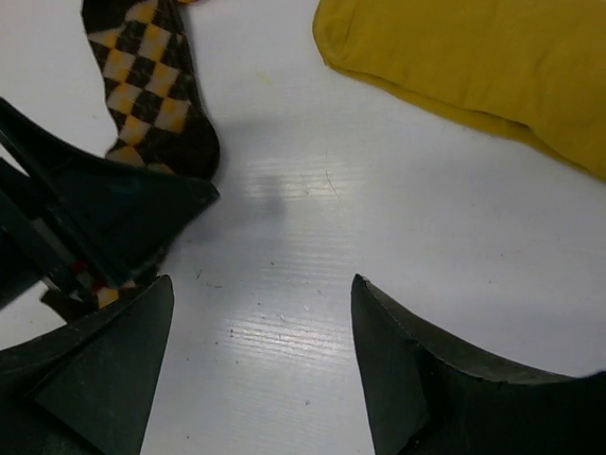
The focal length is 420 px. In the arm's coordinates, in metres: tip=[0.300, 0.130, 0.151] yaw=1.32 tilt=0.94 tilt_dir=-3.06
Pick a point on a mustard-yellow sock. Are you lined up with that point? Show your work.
Mustard-yellow sock: at (479, 57)
Where the gripper would land if lowered vertically: (357, 263)
Offset right in the image ≈ 0.074 m
Offset up in the image ≈ 0.122 m
Image right, in the arm's axes = (cos(yaw), sin(yaw)) = (cos(1.32), sin(1.32)) = (0.248, 0.969)
Image up, in the arm's axes = (-sin(yaw), cos(yaw)) = (-0.969, 0.248)
Move = offset right × image right + offset up × image up = 0.074 × (0.248, 0.969) + 0.122 × (-0.969, 0.248) = (-0.100, 0.102) m
Target = tip + move = (0.300, 0.130) + (-0.100, 0.102) = (0.200, 0.232) m
Distance to move = √((-0.100)² + 0.102²) = 0.143 m
Lined up (within 0.02 m)? 0.143 ≥ 0.02, so no
